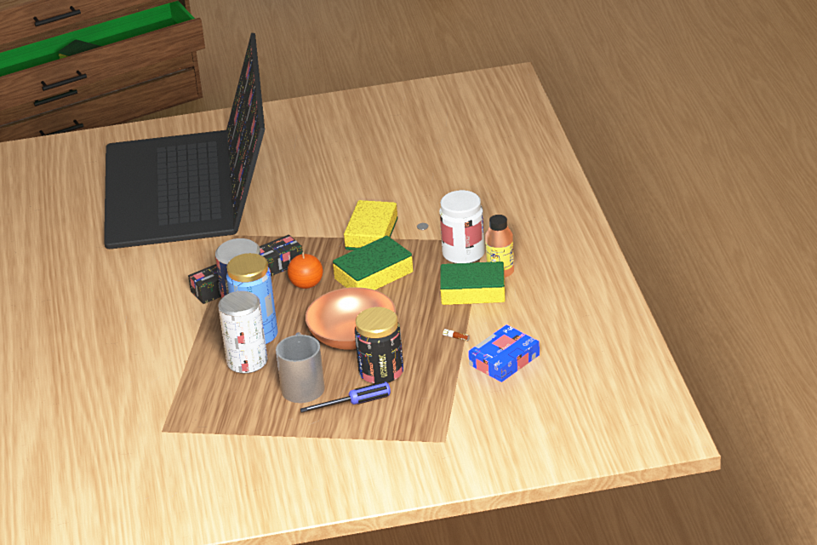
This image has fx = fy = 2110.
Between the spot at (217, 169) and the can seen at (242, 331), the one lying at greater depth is the spot at (217, 169).
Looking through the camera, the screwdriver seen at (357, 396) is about 3.3 m away.
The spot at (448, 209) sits 3.5 m from the camera.
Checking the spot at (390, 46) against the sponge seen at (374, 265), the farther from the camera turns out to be the spot at (390, 46).
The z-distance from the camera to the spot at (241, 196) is 3.7 m.
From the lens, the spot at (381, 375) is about 3.3 m away.
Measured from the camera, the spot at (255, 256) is 3.4 m away.
